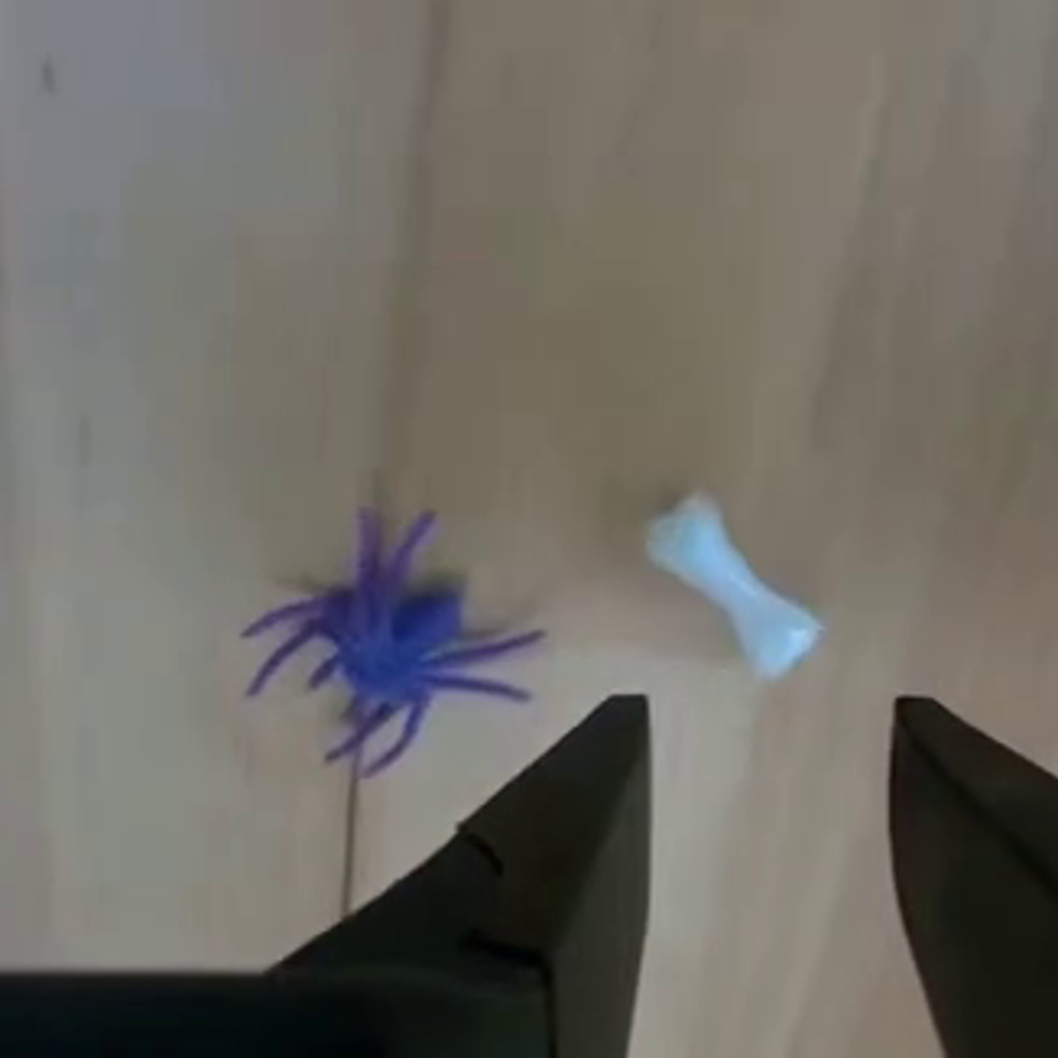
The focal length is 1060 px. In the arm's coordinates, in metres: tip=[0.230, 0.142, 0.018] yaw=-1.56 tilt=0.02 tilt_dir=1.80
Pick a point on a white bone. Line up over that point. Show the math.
White bone: at (735, 589)
Going straight down, the gripper lands at: (777, 659)
Gap right in the image ~ -0.006 m
Gap up in the image ~ 0.010 m
Image right, in the arm's axes = (cos(yaw), sin(yaw)) = (cos(-1.56), sin(-1.56)) = (0.011, -1.000)
Image up, in the arm's axes = (-sin(yaw), cos(yaw)) = (1.000, 0.011)
Move = gap right * image right + gap up * image up = -0.006 * (0.011, -1.000) + 0.010 * (1.000, 0.011) = (0.010, 0.006) m
Goal = tip + move = (0.230, 0.142) + (0.010, 0.006) = (0.240, 0.148) m
Distance to move = sqrt(0.010**2 + 0.006**2) = 0.012 m
Already lined up (within 0.02 m)? 0.012 < 0.02, so yes
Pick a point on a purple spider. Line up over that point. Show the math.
Purple spider: at (381, 640)
Going straight down, the gripper lands at: (777, 659)
Gap right in the image ~ -0.049 m
Gap up in the image ~ 0.004 m
Image right, in the arm's axes = (cos(yaw), sin(yaw)) = (cos(-1.56), sin(-1.56)) = (0.011, -1.000)
Image up, in the arm's axes = (-sin(yaw), cos(yaw)) = (1.000, 0.011)
Move = gap right * image right + gap up * image up = -0.049 * (0.011, -1.000) + 0.004 * (1.000, 0.011) = (0.003, 0.049) m
Goal = tip + move = (0.230, 0.142) + (0.003, 0.049) = (0.233, 0.191) m
Distance to move = sqrt(0.003**2 + 0.049**2) = 0.049 m
Already lined up (within 0.02 m)? 0.049 >= 0.02, so no
